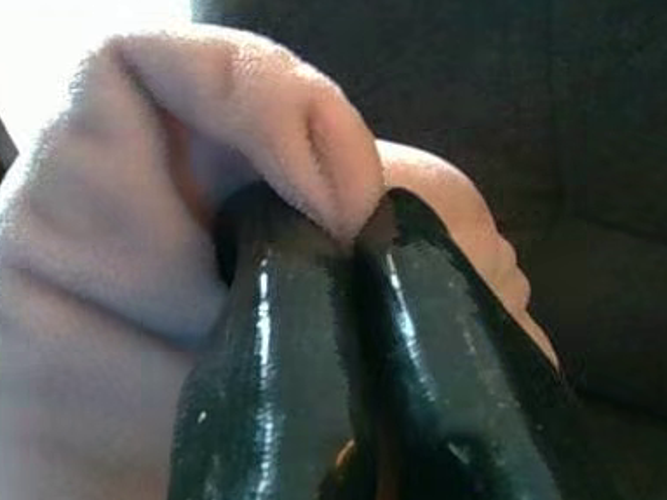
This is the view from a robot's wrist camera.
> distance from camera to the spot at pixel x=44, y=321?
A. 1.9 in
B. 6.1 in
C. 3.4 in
C
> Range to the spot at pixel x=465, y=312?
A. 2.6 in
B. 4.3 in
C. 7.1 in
A
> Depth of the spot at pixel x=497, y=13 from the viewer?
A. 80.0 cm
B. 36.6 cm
B
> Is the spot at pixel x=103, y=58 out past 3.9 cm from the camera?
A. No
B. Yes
B
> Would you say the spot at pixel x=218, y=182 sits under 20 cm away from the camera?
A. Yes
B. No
A
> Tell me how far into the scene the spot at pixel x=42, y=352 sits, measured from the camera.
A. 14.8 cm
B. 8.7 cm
B
